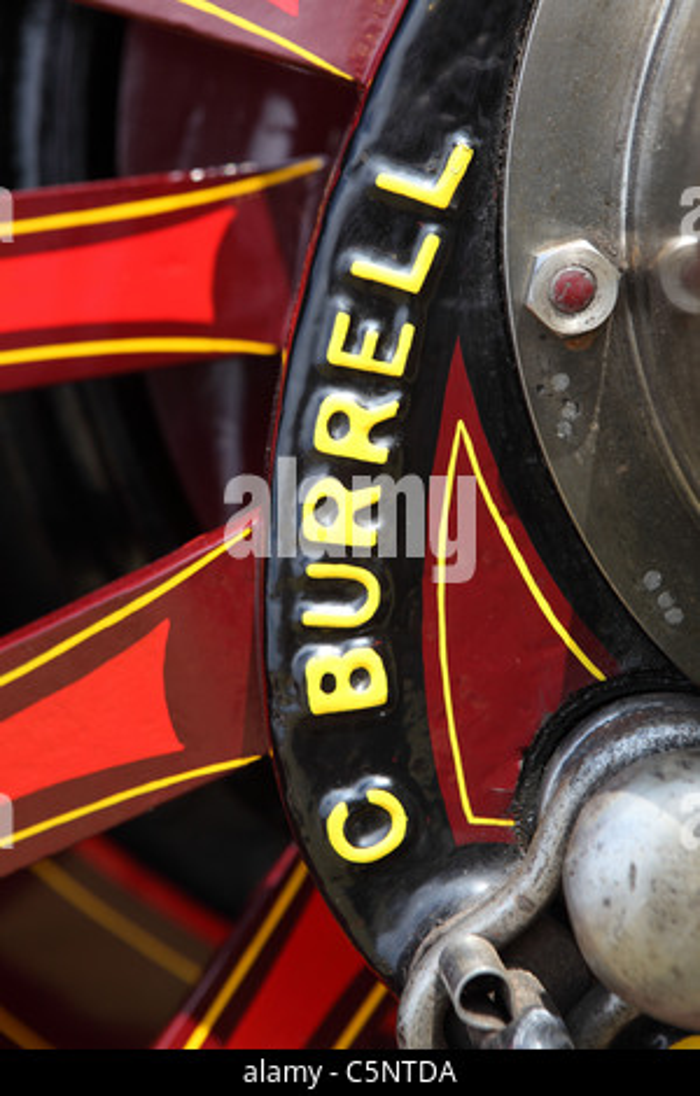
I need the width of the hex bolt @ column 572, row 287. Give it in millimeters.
Approximately 36 mm.
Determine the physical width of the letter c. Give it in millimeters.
Approximately 32 mm.
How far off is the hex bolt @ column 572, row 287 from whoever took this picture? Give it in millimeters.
Approximately 682 mm.
